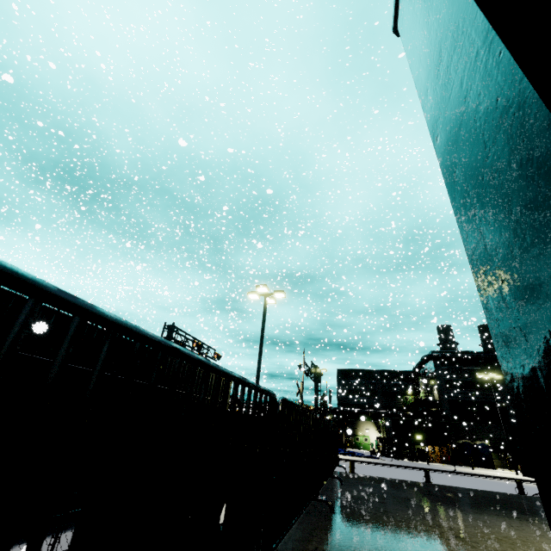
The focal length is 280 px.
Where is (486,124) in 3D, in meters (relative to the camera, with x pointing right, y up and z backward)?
(1.04, 0.74, -1.36)

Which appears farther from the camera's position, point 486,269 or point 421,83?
point 421,83

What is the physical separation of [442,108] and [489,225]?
3.56ft

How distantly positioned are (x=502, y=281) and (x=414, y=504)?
4126 mm

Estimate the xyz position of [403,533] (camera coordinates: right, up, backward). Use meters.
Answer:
(1.22, -2.45, -2.62)

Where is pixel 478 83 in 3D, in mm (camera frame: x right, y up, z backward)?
(1042, 985, -1416)

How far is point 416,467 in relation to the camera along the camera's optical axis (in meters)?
27.1

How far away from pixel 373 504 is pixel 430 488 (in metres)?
2.58

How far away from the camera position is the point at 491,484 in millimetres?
21641

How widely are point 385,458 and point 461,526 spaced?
42386mm

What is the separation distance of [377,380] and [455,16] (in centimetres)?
6451

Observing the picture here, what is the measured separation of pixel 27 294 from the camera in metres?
0.49

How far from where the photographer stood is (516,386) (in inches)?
48.8

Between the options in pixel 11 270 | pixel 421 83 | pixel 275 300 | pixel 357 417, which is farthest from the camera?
pixel 357 417

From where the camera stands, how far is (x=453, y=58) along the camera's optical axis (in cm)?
171

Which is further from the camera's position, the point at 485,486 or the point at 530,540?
the point at 485,486

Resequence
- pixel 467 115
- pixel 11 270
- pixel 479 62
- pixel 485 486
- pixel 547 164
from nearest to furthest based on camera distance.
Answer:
pixel 11 270, pixel 547 164, pixel 479 62, pixel 467 115, pixel 485 486

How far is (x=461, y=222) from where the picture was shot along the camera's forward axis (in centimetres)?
175

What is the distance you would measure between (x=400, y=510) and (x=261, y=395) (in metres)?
3.38

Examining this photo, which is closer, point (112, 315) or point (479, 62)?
point (112, 315)

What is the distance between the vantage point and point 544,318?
1.03 m

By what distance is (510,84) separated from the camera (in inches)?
45.3

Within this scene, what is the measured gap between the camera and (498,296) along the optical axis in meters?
1.35
